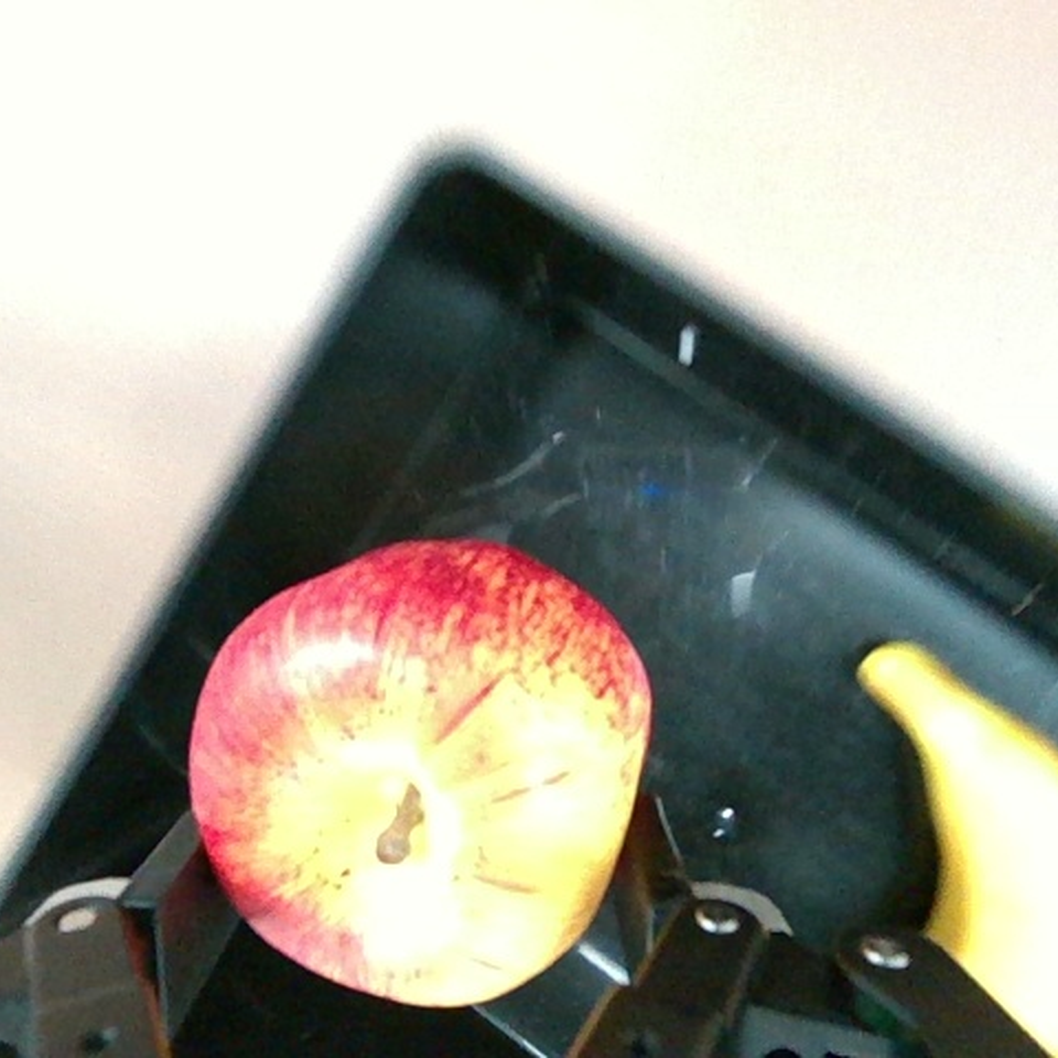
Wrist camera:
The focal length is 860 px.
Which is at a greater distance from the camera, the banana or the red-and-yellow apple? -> banana
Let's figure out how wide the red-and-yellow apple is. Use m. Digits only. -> 0.065
